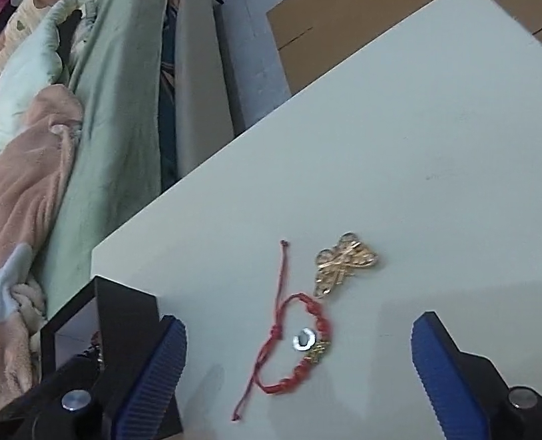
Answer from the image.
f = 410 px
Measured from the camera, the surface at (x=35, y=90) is 74.8 cm away.
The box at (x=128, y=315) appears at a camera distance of 28.7 cm.
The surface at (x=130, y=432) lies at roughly 7.4 cm from the camera.
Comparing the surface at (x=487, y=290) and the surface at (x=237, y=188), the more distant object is the surface at (x=237, y=188).
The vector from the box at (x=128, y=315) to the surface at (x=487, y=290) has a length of 24.0 cm.
